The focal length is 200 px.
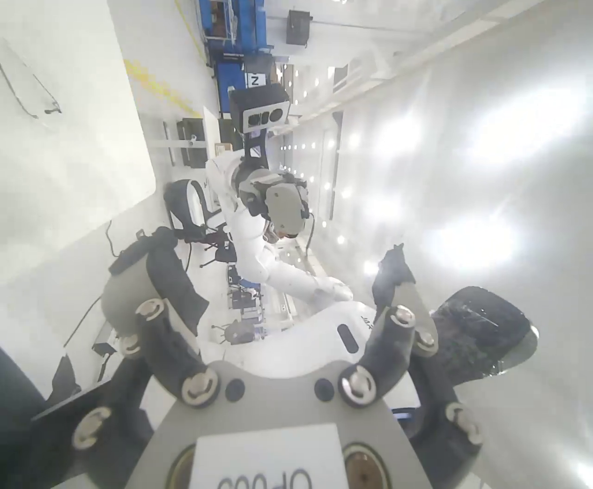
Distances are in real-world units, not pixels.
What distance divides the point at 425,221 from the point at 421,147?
100.7 centimetres

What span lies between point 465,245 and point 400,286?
2.818 meters

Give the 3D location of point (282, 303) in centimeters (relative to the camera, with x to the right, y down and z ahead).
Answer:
(-6.5, 160.3, 549.0)

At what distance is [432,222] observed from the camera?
2.670 m

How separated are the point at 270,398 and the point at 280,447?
0.010m

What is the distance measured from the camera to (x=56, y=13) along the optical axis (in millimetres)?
275

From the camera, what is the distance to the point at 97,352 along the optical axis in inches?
44.12

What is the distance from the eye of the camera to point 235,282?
16.372 ft

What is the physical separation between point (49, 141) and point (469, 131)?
3077 mm

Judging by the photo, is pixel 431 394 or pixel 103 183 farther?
pixel 103 183

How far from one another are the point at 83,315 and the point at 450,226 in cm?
332.0

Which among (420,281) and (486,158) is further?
(420,281)

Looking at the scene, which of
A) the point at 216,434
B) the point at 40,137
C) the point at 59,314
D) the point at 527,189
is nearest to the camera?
the point at 216,434

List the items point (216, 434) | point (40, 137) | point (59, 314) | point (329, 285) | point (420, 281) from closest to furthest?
point (216, 434), point (40, 137), point (329, 285), point (59, 314), point (420, 281)

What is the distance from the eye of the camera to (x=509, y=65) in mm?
1870

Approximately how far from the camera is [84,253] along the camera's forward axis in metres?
1.087

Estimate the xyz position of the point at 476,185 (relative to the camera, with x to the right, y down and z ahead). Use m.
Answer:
(1.961, -0.591, 2.125)

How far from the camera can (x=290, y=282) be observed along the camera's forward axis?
1.836 feet

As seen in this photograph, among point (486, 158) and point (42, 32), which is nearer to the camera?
point (42, 32)

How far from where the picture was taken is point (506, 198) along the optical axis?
6.133ft

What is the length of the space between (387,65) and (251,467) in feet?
14.856

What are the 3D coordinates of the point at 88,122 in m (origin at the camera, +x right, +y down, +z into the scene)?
(-0.311, -0.191, 0.326)

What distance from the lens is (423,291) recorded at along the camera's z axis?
3.045m
